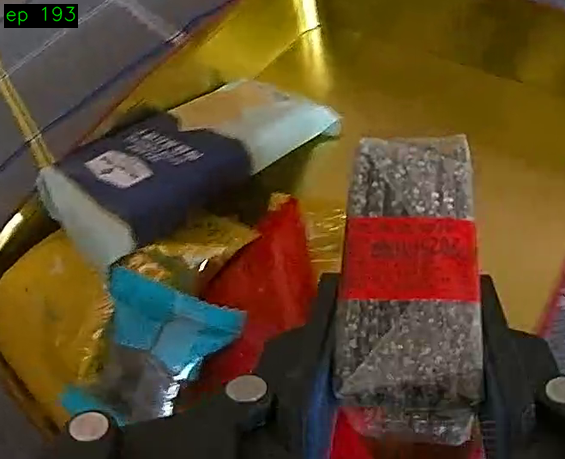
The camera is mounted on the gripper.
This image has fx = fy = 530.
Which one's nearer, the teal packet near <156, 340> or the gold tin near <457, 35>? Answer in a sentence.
The teal packet is in front.
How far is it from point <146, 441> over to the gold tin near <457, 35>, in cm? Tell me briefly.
Roughly 22.0 centimetres in a straight line.
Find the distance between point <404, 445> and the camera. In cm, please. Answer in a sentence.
The camera is 15.5 centimetres from point <404, 445>.
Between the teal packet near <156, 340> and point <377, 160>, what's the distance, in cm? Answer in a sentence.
My estimate is 8.1 centimetres.
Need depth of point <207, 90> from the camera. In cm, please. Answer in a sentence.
It's 24.0 centimetres away.
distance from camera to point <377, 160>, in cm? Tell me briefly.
Looks like 11.0 centimetres.
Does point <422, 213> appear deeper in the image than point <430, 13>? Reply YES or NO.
NO
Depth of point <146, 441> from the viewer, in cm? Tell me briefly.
8.0 centimetres from the camera.
